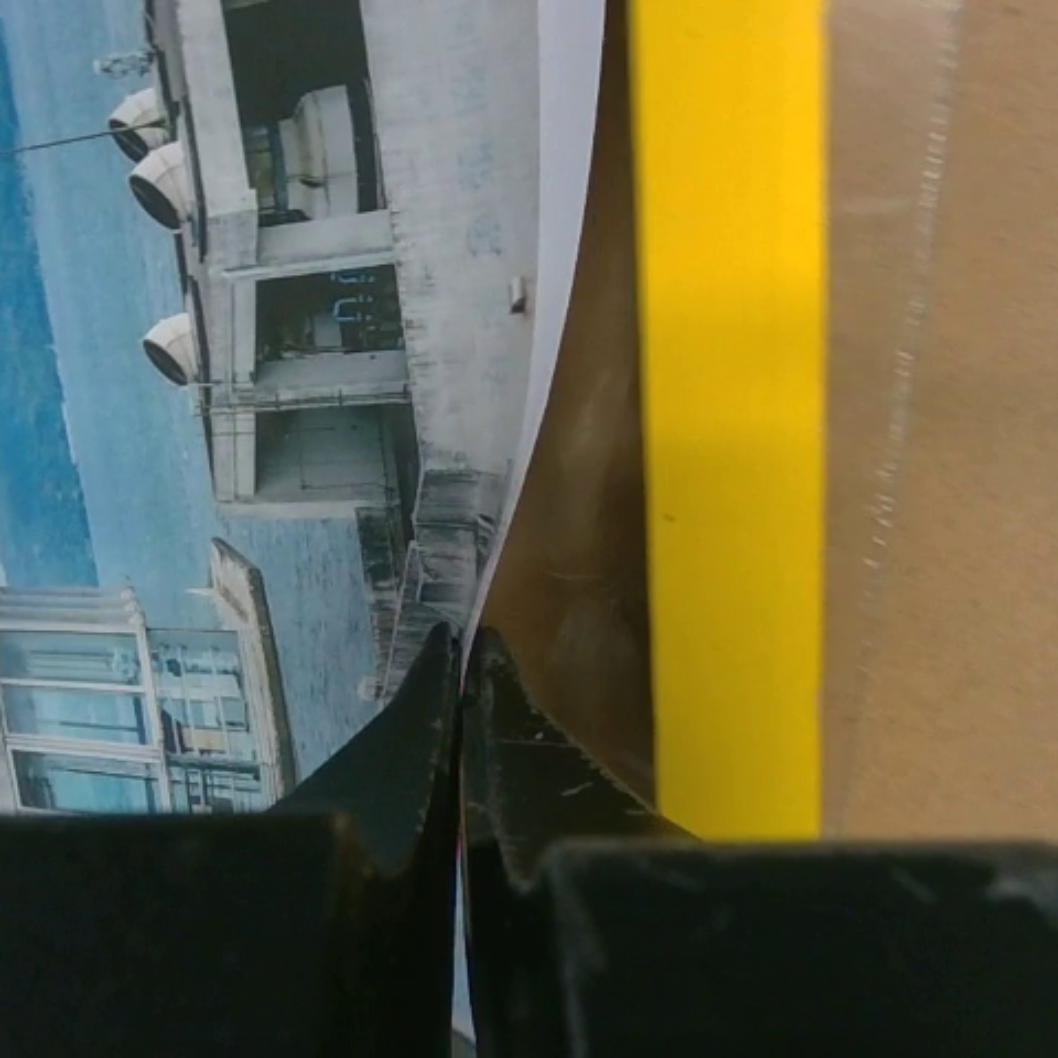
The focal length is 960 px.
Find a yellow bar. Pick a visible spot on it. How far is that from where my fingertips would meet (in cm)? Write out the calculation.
Where the fingertips would meet: pixel (467, 653), depth: about 14.9 cm
Yellow bar: pixel (728, 54), depth: about 10.8 cm
Forward = object depth - fingertip depth = 10.8 - 14.9 = -4.1 cm
Right of the fingertips: about 3.0 cm
Down from the fingertips: about -7.4 cm
Total distance = sqrt(forward^2 + right^2 + down^2) = sqrt((-4.1)^2 + 3.0^2 + (-7.4)^2) = 9.0 cm
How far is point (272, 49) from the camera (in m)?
0.14
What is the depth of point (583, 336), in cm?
13.7
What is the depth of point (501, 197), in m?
0.14
